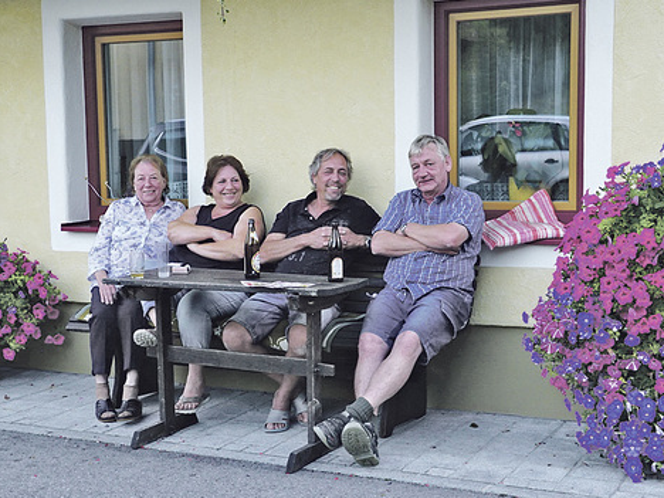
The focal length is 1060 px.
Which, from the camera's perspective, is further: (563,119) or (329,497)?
(563,119)

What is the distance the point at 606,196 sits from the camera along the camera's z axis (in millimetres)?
4457

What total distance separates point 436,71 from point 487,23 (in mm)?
367

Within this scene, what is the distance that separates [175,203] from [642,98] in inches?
104

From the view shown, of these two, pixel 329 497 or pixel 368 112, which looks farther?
pixel 368 112

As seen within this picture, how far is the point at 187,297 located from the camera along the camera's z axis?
5473 mm

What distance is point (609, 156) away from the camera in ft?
17.0

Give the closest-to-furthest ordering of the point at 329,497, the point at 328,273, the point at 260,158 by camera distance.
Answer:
the point at 329,497, the point at 328,273, the point at 260,158

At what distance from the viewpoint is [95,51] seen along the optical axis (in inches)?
262

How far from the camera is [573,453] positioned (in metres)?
4.77

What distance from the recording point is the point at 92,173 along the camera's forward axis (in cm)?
674

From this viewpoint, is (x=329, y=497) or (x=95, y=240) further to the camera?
(x=95, y=240)

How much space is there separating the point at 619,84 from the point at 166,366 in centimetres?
261

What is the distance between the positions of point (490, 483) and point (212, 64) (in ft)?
9.75

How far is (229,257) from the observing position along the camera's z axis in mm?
5665

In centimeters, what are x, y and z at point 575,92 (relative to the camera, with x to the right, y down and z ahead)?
(125, -80, 547)

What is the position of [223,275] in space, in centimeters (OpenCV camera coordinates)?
(-54, 13, 524)

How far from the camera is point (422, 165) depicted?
5203 millimetres

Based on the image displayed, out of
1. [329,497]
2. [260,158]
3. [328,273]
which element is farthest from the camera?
[260,158]

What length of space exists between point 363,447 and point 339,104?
206 cm

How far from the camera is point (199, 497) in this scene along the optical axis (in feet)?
14.1

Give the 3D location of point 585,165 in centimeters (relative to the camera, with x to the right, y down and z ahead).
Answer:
(125, -41, 526)

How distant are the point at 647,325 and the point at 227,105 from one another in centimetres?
286
